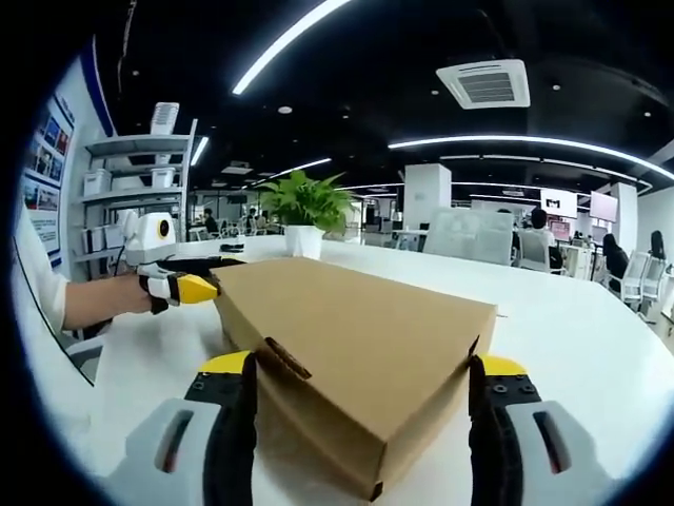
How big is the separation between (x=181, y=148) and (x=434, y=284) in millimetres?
2679

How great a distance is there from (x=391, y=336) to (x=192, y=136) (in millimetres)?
2431

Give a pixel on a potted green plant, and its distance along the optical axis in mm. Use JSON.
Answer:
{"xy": [306, 212], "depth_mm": 736}

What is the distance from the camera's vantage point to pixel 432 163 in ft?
15.405

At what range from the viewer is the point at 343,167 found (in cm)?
518.1

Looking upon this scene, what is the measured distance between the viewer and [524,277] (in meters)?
0.608

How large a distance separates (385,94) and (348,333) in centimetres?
318.7

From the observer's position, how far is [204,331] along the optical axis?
26.0cm

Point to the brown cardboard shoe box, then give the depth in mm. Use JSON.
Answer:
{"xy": [353, 353], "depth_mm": 97}

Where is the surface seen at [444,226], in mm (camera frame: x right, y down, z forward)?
(465, -159, 1074)

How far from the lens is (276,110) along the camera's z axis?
2743 mm

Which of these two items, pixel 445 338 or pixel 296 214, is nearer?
pixel 445 338

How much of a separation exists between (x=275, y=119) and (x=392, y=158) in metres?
2.835

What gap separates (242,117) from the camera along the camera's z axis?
2.779m

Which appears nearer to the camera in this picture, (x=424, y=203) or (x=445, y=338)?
(x=445, y=338)

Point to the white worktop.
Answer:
(590, 316)

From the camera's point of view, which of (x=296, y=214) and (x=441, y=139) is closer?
(x=296, y=214)

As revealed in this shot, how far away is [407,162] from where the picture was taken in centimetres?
494.1

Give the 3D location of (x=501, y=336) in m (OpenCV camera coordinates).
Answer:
(0.218, 0.119, 0.261)

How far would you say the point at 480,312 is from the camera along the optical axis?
135 millimetres
